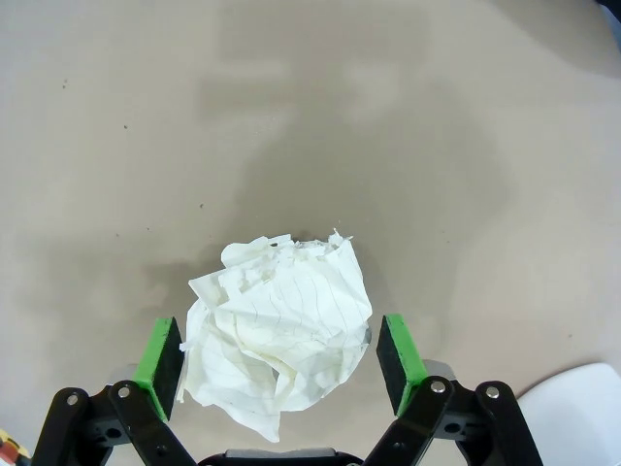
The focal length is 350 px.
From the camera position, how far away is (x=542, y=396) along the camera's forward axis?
0.190 metres

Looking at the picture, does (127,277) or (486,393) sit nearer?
(486,393)

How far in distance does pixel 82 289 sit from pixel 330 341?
12.8 centimetres

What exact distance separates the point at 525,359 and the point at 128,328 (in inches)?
9.19

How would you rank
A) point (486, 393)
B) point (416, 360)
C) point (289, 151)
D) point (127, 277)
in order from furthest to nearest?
point (127, 277) > point (289, 151) > point (416, 360) > point (486, 393)

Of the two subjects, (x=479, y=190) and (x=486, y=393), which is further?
(x=479, y=190)

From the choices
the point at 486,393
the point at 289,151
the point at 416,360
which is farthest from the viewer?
the point at 289,151

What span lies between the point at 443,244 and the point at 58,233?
0.590 ft

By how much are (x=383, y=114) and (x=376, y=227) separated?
0.152 feet

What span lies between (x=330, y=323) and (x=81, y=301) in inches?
5.21

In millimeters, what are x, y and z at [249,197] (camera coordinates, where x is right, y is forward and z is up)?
(-24, 137, 17)

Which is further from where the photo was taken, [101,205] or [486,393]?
[101,205]

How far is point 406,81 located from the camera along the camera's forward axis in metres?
0.119

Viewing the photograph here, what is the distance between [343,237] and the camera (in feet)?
0.476

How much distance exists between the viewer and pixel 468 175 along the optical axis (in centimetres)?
13.5

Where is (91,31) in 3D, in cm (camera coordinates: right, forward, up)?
(-8.7, 10.3, 8.3)

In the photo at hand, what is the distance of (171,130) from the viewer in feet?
0.405

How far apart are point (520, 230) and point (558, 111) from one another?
59 mm

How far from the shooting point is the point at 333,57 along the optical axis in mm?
115

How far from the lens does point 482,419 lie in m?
0.082

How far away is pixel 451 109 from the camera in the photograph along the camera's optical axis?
123mm

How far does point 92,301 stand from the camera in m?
0.157

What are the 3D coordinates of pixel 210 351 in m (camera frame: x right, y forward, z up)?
(-0.035, 0.115, -0.038)
